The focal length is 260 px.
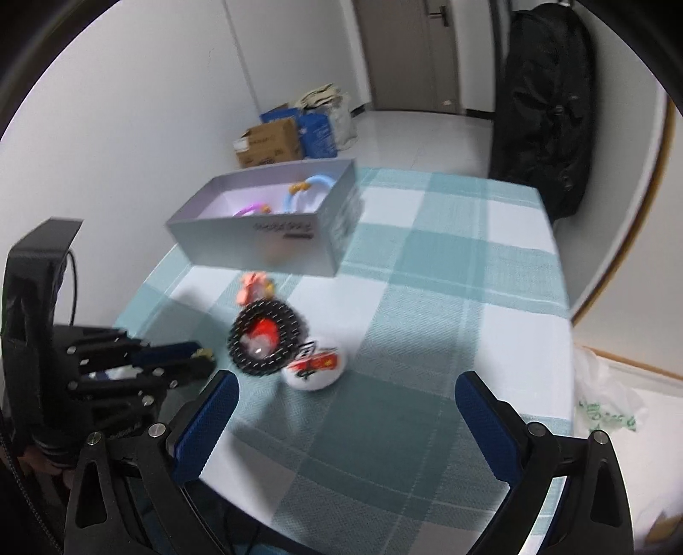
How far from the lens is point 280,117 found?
107.4 centimetres

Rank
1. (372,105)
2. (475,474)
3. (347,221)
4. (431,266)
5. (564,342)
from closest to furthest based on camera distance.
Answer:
(475,474)
(564,342)
(431,266)
(347,221)
(372,105)

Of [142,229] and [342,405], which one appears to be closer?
[342,405]

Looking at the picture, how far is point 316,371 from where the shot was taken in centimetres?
15.3

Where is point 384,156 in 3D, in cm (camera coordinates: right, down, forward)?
(20.3, -76.9, 129.6)

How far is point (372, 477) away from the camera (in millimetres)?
115

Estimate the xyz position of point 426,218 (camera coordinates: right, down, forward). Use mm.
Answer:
(77, -77, 242)

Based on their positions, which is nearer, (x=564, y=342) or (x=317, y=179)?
(x=564, y=342)

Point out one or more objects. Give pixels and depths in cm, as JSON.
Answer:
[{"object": "badge", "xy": [314, 369], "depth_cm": 15.4}]

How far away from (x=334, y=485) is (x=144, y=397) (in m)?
0.116

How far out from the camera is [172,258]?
0.926 feet

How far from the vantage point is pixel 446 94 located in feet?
5.421

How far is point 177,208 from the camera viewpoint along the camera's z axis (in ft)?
2.864

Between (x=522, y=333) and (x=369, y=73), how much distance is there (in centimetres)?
261.7

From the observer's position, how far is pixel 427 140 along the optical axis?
54.92 inches

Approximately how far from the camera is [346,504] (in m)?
0.107

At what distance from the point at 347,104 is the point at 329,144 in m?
0.341

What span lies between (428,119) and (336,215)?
6.972 feet
